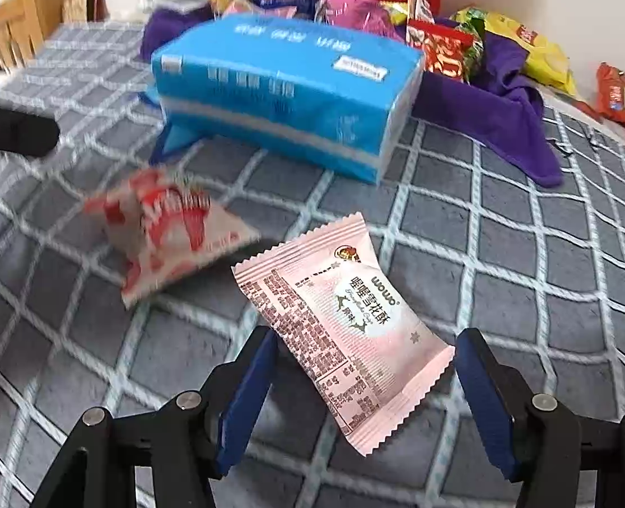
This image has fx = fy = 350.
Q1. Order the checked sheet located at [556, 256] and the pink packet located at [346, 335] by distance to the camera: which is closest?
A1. pink packet

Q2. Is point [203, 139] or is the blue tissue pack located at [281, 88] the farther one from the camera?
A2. point [203, 139]

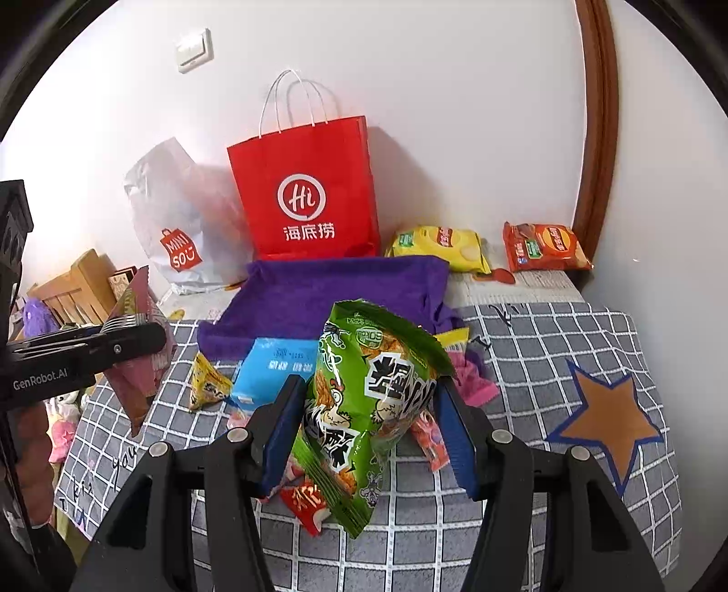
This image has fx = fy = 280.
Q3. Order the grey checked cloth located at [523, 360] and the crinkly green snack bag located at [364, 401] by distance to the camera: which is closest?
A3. crinkly green snack bag

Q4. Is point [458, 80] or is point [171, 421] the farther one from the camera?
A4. point [458, 80]

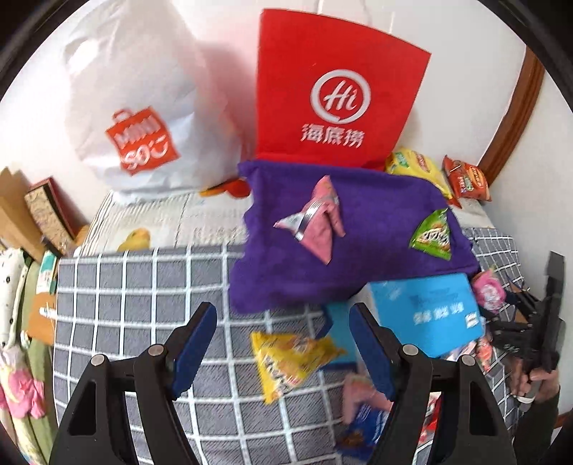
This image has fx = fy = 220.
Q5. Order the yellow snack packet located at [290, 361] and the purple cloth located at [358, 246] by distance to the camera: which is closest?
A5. yellow snack packet

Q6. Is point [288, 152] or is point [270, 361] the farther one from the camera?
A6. point [288, 152]

